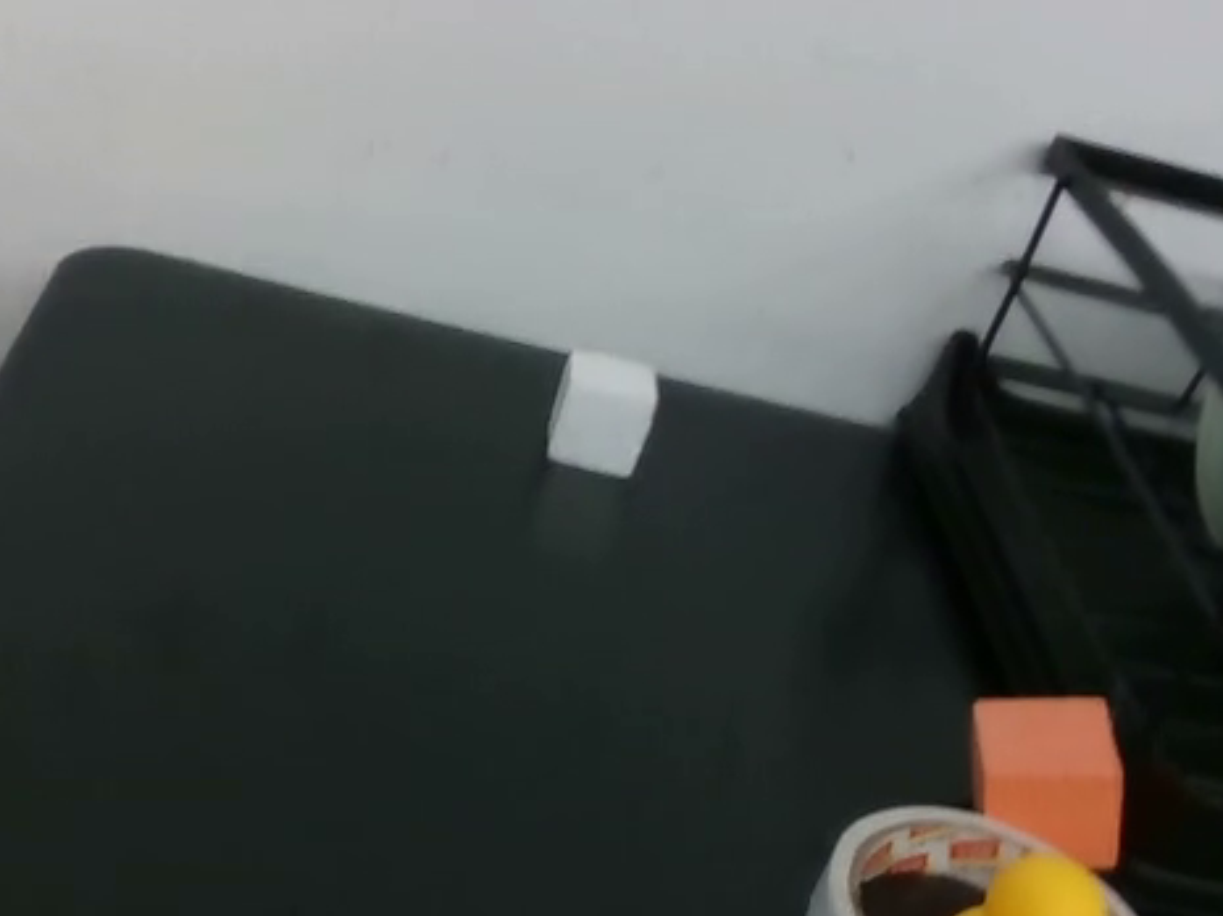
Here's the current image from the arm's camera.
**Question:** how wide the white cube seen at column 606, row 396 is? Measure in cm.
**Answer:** Around 3.7 cm across.

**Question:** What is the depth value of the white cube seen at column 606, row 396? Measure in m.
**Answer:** Roughly 0.596 m from the viewpoint.

